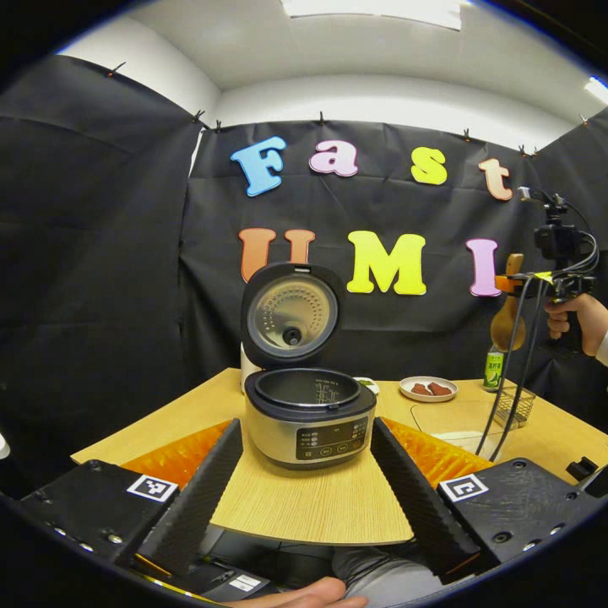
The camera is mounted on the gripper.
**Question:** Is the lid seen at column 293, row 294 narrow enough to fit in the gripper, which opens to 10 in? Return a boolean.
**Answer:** true

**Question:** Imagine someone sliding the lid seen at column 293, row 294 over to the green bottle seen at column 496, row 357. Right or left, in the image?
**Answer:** right

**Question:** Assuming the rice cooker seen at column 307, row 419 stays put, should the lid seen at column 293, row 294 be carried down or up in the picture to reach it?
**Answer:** down

